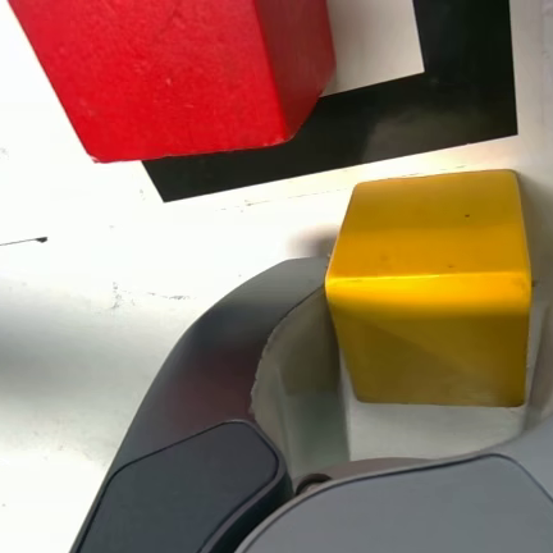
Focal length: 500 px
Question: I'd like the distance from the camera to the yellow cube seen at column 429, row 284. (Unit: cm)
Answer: approx. 9.5 cm

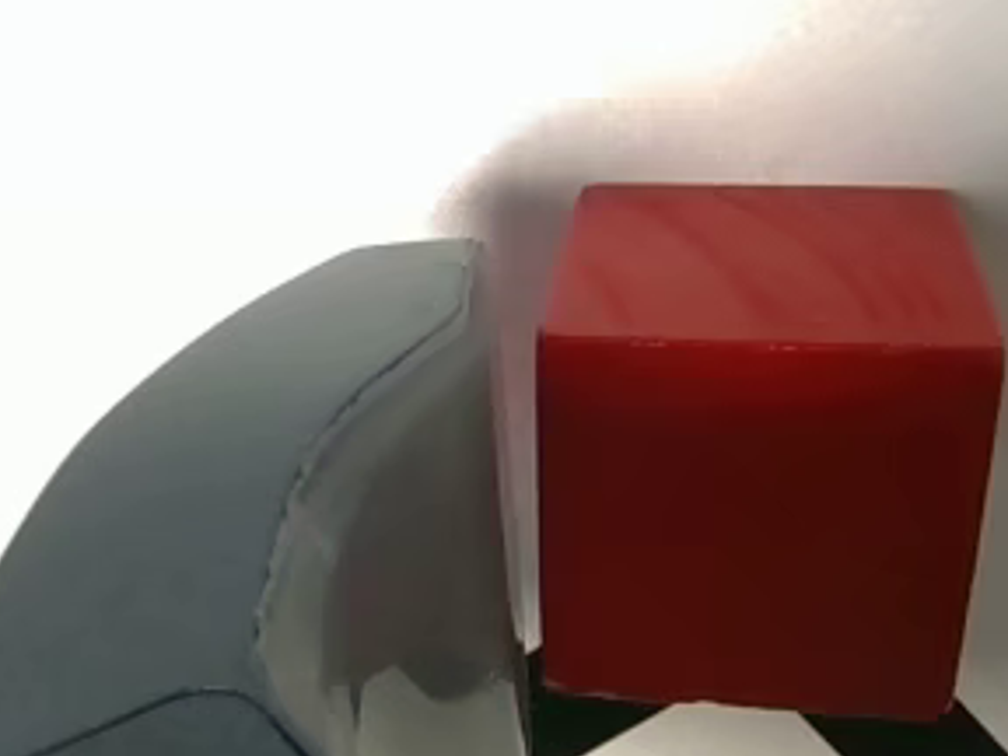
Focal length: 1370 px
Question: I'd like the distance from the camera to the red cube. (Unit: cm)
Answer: approx. 11.1 cm

